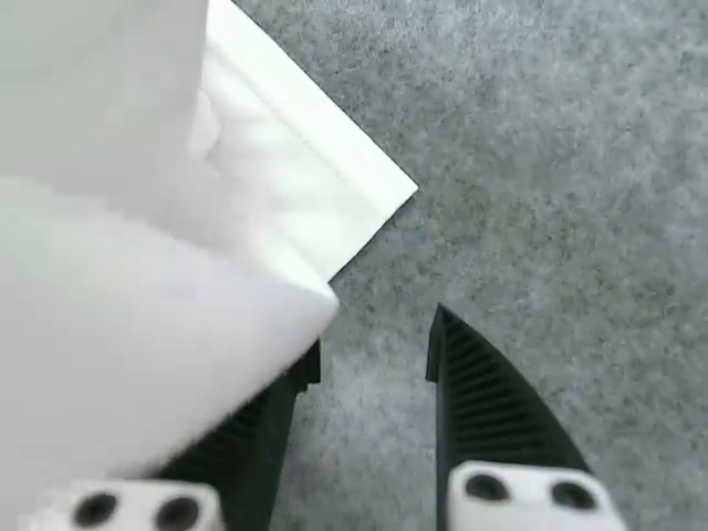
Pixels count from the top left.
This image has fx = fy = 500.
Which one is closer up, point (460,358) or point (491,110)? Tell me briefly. Point (460,358), by the look of it.
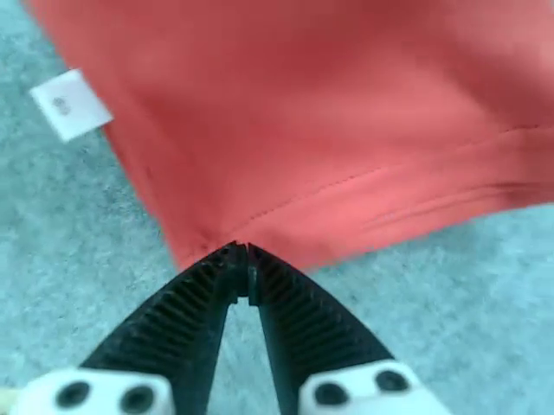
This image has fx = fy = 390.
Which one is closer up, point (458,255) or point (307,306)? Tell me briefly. Point (307,306), by the look of it.
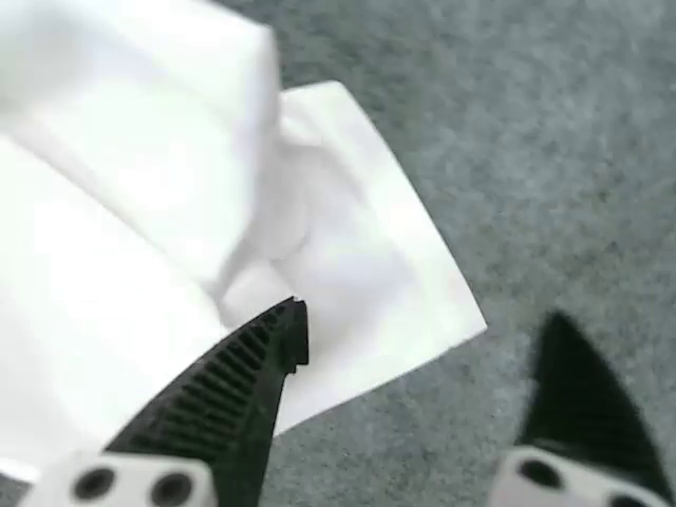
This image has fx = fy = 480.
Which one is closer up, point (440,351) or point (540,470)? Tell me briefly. Point (540,470), by the look of it.
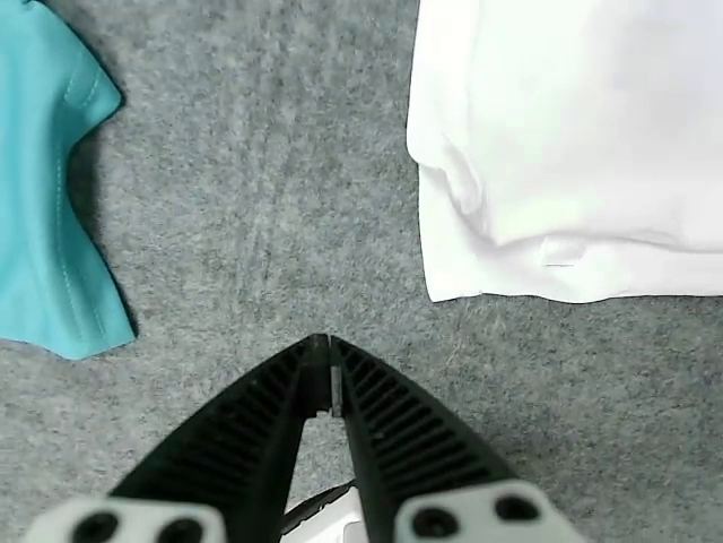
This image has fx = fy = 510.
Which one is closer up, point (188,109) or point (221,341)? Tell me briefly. Point (188,109), by the look of it.
